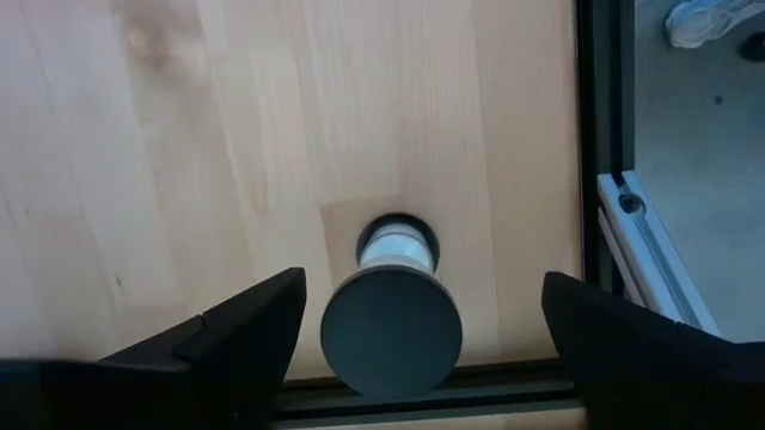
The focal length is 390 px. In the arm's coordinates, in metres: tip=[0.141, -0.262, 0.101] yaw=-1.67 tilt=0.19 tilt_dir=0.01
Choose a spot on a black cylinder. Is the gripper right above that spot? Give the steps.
Black cylinder: pixel (392, 327)
Going straight down, the gripper lands at: (420, 277)
Error right in the picture ~ -0.008 m
Error up in the picture ~ -0.016 m
Picture right, in the arm's axes = (cos(yaw), sin(yaw)) = (cos(-1.67), sin(-1.67)) = (-0.099, -0.995)
Picture up, in the arm's axes = (-sin(yaw), cos(yaw)) = (0.995, -0.099)
Move = error right * picture right + error up * picture up = -0.008 * (-0.099, -0.995) + (-0.016) * (0.995, -0.099) = (-0.015, 0.010) m
New position = tip + move = (0.141, -0.262) + (-0.015, 0.010) = (0.126, -0.252) m
Distance to move = sqrt((-0.015)**2 + 0.010**2) = 0.018 m
Lined up (within 0.02 m)? 0.018 < 0.02, so yes
